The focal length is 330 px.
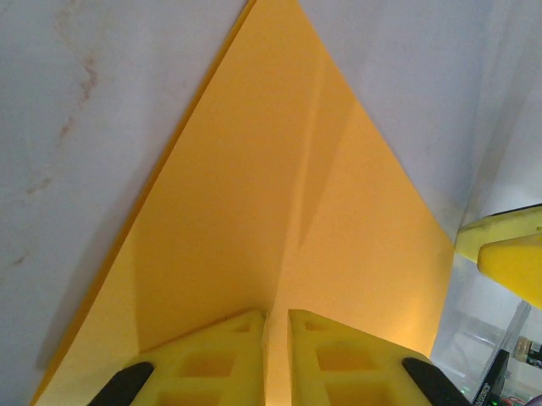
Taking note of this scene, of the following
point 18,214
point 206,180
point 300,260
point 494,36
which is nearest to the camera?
point 18,214

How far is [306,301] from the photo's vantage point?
0.109 m

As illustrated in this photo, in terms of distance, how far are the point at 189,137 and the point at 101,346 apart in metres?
0.045

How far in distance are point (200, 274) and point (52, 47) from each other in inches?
2.01

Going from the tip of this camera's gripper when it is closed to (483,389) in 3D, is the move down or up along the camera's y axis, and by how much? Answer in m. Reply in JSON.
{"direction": "down", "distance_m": 0.191}

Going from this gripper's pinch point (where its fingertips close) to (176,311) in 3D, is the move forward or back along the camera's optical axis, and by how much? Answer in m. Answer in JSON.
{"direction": "back", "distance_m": 0.019}

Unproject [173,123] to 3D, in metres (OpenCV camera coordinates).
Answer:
(-0.019, -0.015, 0.065)

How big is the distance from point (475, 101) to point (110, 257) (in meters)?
0.198

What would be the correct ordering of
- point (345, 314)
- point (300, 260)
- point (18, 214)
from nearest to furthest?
1. point (18, 214)
2. point (300, 260)
3. point (345, 314)

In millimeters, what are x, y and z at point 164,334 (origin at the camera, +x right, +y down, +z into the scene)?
(-24, 29, 73)

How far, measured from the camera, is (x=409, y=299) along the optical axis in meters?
0.172

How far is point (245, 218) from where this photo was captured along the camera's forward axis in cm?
8.3

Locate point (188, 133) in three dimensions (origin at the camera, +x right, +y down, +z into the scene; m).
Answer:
(-0.017, -0.014, 0.068)

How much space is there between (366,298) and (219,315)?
0.076 metres

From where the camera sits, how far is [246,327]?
80 millimetres

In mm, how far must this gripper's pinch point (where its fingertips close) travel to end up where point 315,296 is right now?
22

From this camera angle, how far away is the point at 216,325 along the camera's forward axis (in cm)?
8.1

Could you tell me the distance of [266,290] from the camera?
0.094 metres

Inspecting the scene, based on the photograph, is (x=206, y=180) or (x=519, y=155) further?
(x=519, y=155)

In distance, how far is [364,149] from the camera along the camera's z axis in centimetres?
11.4

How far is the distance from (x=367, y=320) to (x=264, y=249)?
0.259 feet

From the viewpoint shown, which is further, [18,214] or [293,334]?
[293,334]

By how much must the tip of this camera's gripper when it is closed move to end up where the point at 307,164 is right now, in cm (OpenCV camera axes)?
(0.9, -4.6, 0.2)

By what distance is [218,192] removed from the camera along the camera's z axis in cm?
7.6

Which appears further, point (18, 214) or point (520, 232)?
point (520, 232)

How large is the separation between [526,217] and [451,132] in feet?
0.274

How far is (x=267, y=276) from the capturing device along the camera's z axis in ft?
0.304
